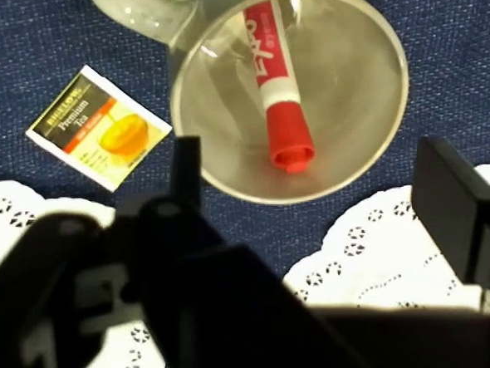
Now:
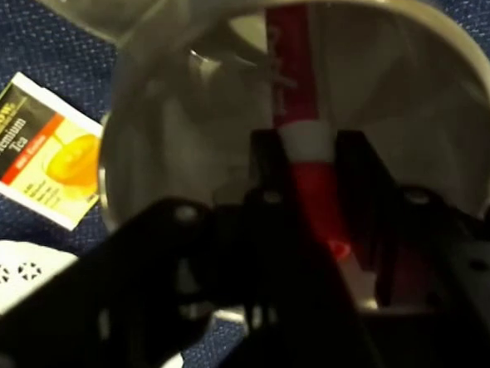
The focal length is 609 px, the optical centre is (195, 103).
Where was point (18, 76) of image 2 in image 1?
[85, 67]
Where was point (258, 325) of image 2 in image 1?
on the gripper
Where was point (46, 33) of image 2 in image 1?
[108, 36]
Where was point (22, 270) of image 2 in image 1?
hidden
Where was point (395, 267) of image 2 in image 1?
on the gripper
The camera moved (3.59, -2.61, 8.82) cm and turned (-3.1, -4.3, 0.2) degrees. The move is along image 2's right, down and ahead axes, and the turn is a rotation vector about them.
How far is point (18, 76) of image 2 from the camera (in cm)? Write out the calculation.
In image 1: (85, 67)
Lens distortion: small
Without the rotation = (85, 67) rotated by (3.1, 4.3, -0.2) degrees = (131, 35)
Disparity in x = 131 - 18 = 113 px
Pixels from centre = 131 - 195 = -64 px
Depth = (focal length * move right - pixels from centre * move ahead) / disparity = (609 * 3.59 - (-64) * 8.82) / 113 = (2186.31 - (-564.48)) / 113 = 2750.79 / 113 = 24.3 cm
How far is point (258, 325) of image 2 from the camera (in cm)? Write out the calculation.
In image 1: it moves with the camera, so can't triangulate
Depth by eye ~ 9.6 cm
